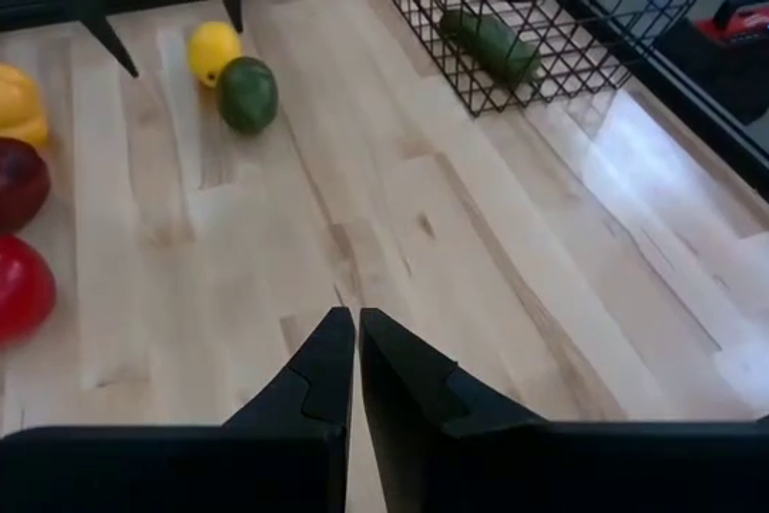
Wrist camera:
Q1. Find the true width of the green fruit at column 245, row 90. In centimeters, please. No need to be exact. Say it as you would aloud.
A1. Five centimetres.

